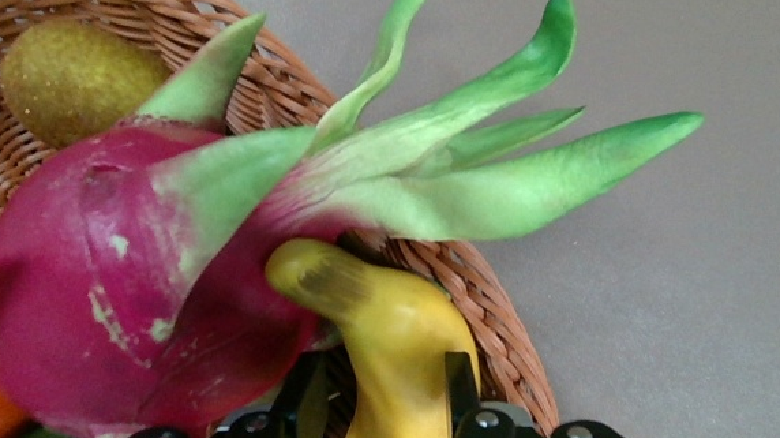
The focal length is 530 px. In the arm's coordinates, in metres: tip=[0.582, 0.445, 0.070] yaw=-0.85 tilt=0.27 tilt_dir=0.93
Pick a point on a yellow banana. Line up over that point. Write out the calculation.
Yellow banana: at (389, 366)
Where the gripper would land: (384, 409)
Gap right in the image ~ 0.004 m
Gap up in the image ~ 0.017 m
Image right, in the arm's axes = (cos(yaw), sin(yaw)) = (cos(-0.85), sin(-0.85)) = (0.660, -0.751)
Image up, in the arm's axes = (-sin(yaw), cos(yaw)) = (0.751, 0.660)
Move = gap right * image right + gap up * image up = 0.004 * (0.660, -0.751) + 0.017 * (0.751, 0.660) = (0.015, 0.008) m
Goal = tip + move = (0.582, 0.445) + (0.015, 0.008) = (0.597, 0.453) m
Distance to move = sqrt(0.015**2 + 0.008**2) = 0.017 m
Lined up before moving (within 0.02 m)? 0.017 < 0.02, so yes
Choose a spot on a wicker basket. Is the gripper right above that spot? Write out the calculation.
Wicker basket: at (516, 360)
Where the gripper would land: (384, 409)
Gap right in the image ~ 0.043 m
Gap up in the image ~ 0.013 m
Image right, in the arm's axes = (cos(yaw), sin(yaw)) = (cos(-0.85), sin(-0.85)) = (0.660, -0.751)
Image up, in the arm's axes = (-sin(yaw), cos(yaw)) = (0.751, 0.660)
Move = gap right * image right + gap up * image up = 0.043 * (0.660, -0.751) + 0.013 * (0.751, 0.660) = (0.038, -0.024) m
Goal = tip + move = (0.582, 0.445) + (0.038, -0.024) = (0.620, 0.421) m
Distance to move = sqrt(0.038**2 + (-0.024)**2) = 0.045 m
Lined up (within 0.02 m)? 0.045 >= 0.02, so no
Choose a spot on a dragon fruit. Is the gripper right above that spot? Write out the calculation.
Dragon fruit: at (101, 283)
Where the gripper would land: (384, 409)
Gap right in the image ~ -0.068 m
Gap up in the image ~ 0.039 m
Image right, in the arm's axes = (cos(yaw), sin(yaw)) = (cos(-0.85), sin(-0.85)) = (0.660, -0.751)
Image up, in the arm's axes = (-sin(yaw), cos(yaw)) = (0.751, 0.660)
Move = gap right * image right + gap up * image up = -0.068 * (0.660, -0.751) + 0.039 * (0.751, 0.660) = (-0.016, 0.077) m
Goal = tip + move = (0.582, 0.445) + (-0.016, 0.077) = (0.566, 0.522) m
Distance to move = sqrt((-0.016)**2 + 0.077**2) = 0.079 m
Lined up (within 0.02 m)? 0.079 >= 0.02, so no
